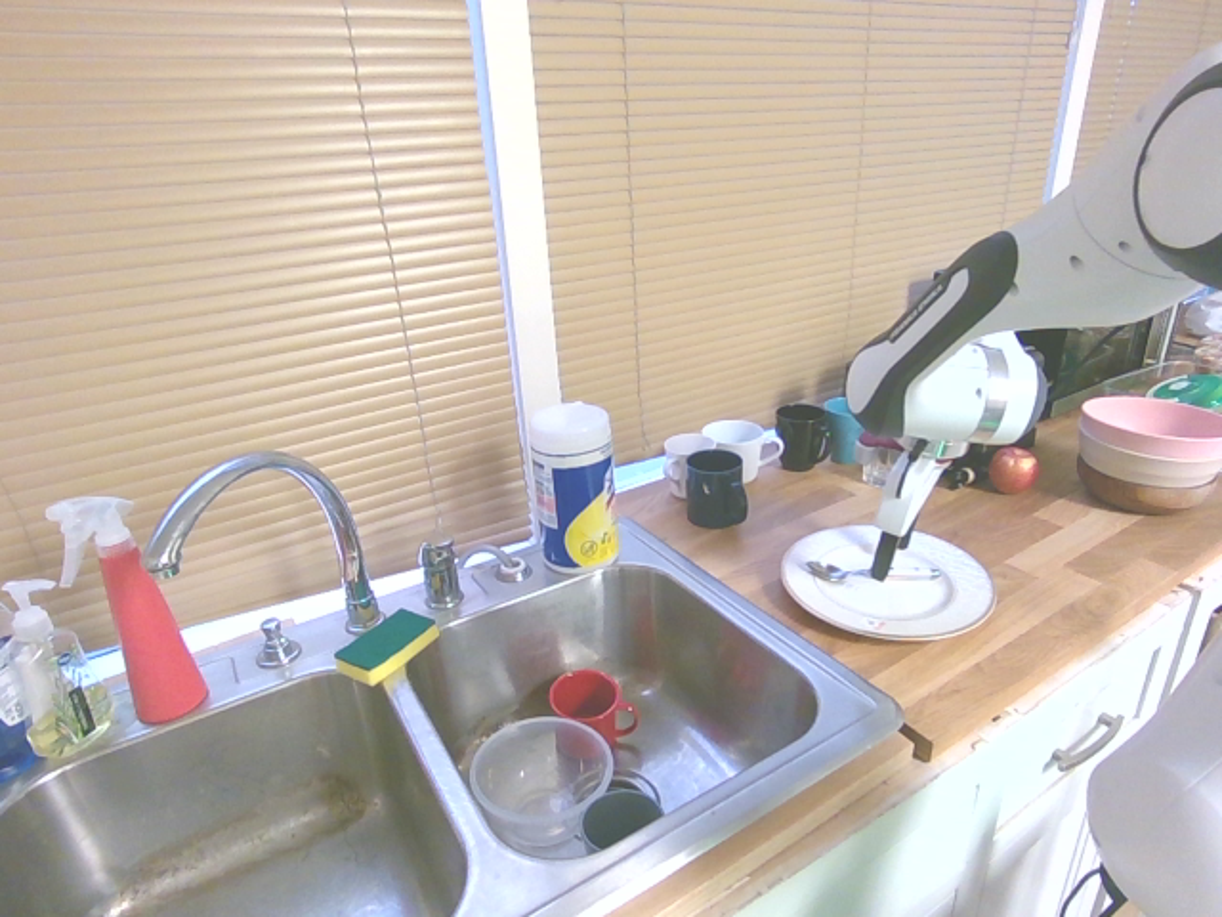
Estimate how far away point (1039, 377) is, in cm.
69.7
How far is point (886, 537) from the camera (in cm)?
87.3
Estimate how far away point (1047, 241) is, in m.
0.529
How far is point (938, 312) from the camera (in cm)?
61.3
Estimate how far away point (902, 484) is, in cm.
79.2
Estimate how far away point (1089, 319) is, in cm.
54.1
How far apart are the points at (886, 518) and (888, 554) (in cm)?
8.5
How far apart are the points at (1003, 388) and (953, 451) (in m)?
0.143
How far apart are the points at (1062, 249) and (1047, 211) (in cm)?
3.9
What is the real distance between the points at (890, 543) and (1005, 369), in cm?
25.7
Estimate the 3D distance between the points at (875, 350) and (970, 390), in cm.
9.3
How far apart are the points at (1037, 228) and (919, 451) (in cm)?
31.3
